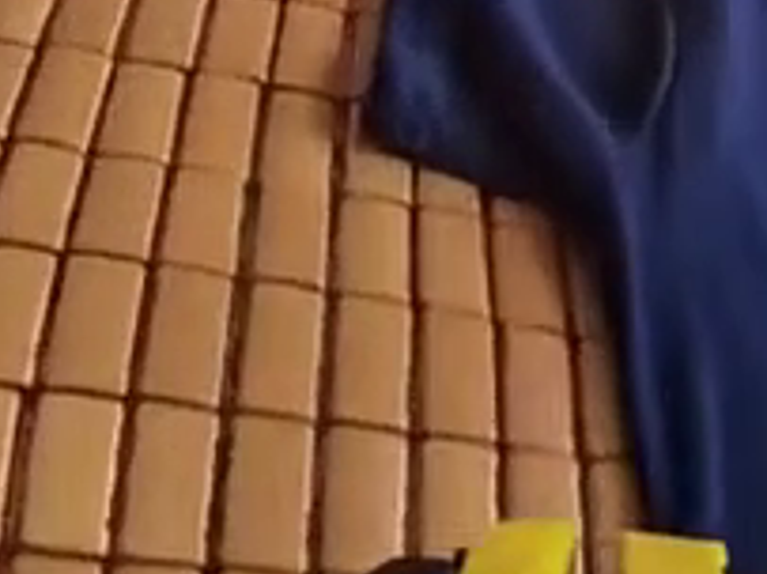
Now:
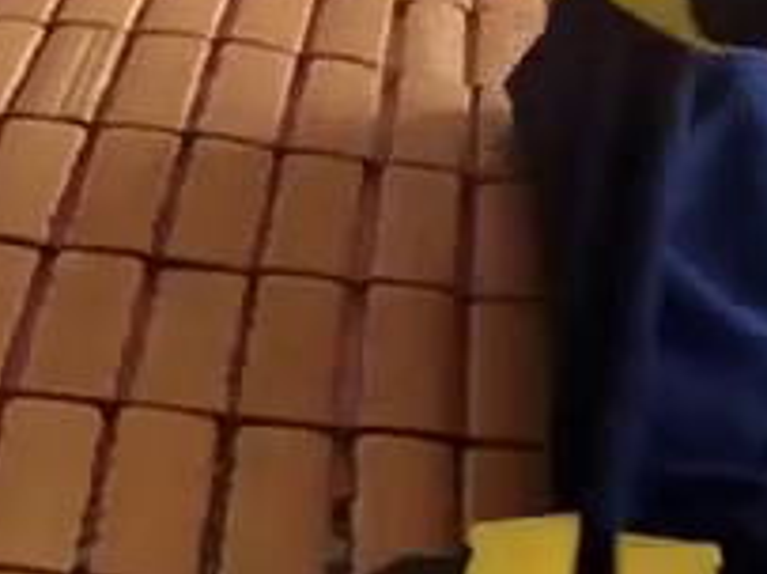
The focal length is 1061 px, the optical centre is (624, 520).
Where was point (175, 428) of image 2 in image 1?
[230, 92]
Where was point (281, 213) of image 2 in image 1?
out of view
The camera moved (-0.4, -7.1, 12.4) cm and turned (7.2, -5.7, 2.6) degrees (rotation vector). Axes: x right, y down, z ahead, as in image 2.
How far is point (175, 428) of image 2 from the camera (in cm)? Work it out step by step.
In image 1: (230, 92)
Lens distortion: too large to triangulate
Estimated depth ≈ 21.3 cm
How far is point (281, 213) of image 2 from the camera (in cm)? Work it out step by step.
In image 1: out of view, so can't triangulate
Estimated depth ≈ 25.2 cm
